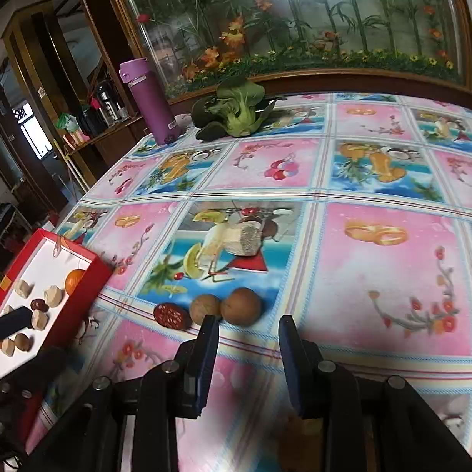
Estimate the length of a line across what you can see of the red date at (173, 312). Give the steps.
Physical size ≈ 1.7 cm
Endpoints: (169, 328), (176, 303)
Size in the image = √((176 − 169)² + (328 − 303)²) = 26 px
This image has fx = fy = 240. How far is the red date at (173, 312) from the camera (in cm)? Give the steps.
Depth = focal length × physical size ÷ size in the image = 240 × 1.7 ÷ 26 = 15.7 cm
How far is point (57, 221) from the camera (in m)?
2.45
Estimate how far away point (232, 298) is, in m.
0.14
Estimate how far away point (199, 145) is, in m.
0.37
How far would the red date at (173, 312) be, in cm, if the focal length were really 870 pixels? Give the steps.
Depth = focal length × physical size ÷ size in the image = 870 × 1.7 ÷ 26 = 56.9 cm
